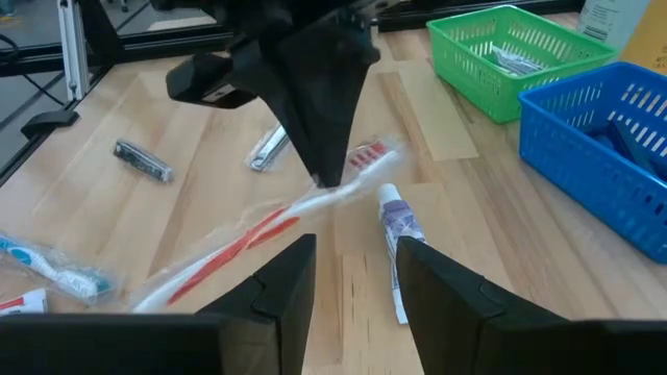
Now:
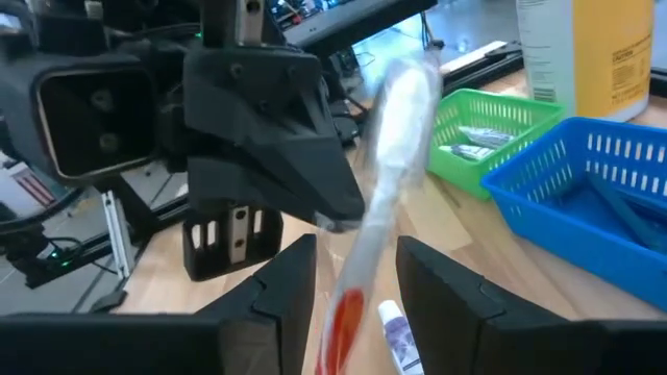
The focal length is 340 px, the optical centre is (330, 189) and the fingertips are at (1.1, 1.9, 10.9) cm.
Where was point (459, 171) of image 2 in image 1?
[486, 85]
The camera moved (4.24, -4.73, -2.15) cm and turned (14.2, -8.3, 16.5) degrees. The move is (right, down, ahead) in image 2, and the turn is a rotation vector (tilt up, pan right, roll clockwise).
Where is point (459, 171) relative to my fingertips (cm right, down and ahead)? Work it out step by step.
In image 1: (486, 85)
Lens distortion: small
Corrected for the turn = (486, 85) rotated by (-14.2, 8.3, -16.5) degrees = (512, 120)
Shift in x = 512 − 459 = 53 px
Pixels from centre = 512 − 330 = 182 px
Depth = (focal length × move right − pixels from centre × move ahead) ÷ shift = (340 × 4.24 − 182 × (-2.15)) ÷ 53 = (1441.6 − (-391.3)) ÷ 53 = 1832.9 ÷ 53 = 34.6 cm
Right of the camera = (x − centre x) × depth ÷ focal length = (459 − 330) × 34.6 ÷ 340 = 13.1 cm
Down from the camera = (y − centre y) × depth ÷ focal length = (171 − 189) × 34.6 ÷ 340 = -1.8 cm
From the fingertips = (right, down, depth) − fingertips = (13.1, -1.8, 34.6) − (1.1, 1.9, 10.9) = (12.0, -3.7, 23.7) cm
Would closing now pinch that exact spot? no
